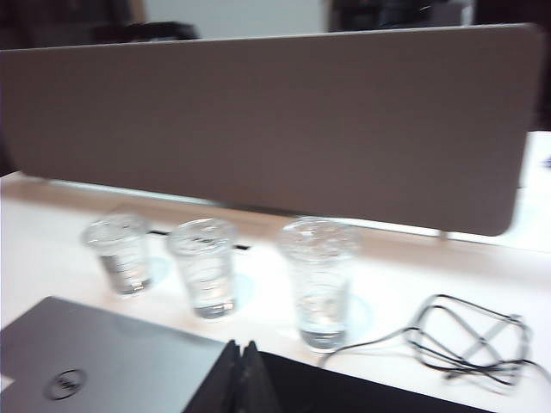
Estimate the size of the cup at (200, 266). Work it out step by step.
True span ≈ 13.5 cm
Edges: (199, 316), (202, 218)
Span in the image = √((202 − 199)² + (316 − 218)²) = 98 px
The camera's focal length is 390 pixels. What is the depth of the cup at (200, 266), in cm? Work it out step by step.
Distance from the camera = focal length × true span ÷ span in the image = 390 × 13.5 ÷ 98 = 53.7 cm
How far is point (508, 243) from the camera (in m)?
0.680
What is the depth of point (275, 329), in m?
0.529
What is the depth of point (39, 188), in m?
1.063
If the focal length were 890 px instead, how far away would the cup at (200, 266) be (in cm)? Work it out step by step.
Distance from the camera = focal length × true span ÷ span in the image = 890 × 13.5 ÷ 98 = 122.6 cm
